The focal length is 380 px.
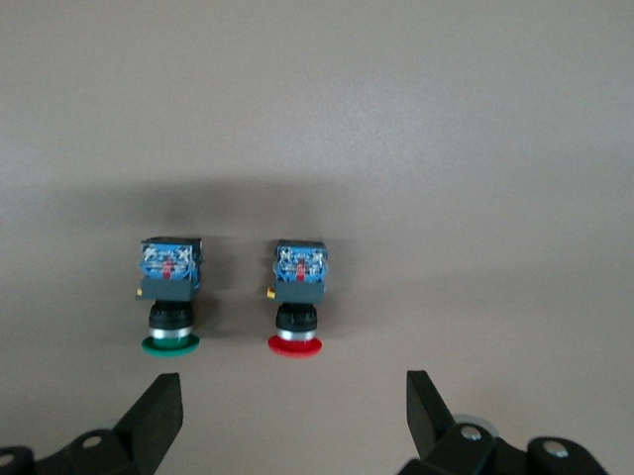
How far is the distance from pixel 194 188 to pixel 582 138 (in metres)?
0.279

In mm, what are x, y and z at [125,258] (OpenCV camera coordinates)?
(-140, 14, 274)

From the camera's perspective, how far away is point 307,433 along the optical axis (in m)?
0.308

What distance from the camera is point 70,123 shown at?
0.836ft

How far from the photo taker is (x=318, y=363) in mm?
297

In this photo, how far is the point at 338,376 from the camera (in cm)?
30.0

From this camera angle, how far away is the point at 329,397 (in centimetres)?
30.3

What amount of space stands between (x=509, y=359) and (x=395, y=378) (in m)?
0.093

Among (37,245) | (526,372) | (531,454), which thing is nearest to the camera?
(531,454)

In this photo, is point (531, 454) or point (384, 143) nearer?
point (531, 454)

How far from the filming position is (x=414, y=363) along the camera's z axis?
0.986 feet

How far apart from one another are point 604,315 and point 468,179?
0.159 meters

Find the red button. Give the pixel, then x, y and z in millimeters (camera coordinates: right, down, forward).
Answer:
(297, 293), at (-14, 36, 255)

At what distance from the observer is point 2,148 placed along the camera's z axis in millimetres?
256

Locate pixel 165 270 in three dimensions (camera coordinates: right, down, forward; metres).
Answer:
(-0.100, 0.021, 0.249)

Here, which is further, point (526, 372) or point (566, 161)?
point (526, 372)

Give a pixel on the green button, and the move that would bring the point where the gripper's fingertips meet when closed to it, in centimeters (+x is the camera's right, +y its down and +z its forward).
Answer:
(171, 297), offset (-8.6, -2.1, 8.8)

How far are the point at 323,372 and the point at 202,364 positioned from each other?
0.093 m

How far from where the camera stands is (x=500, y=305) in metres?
0.295
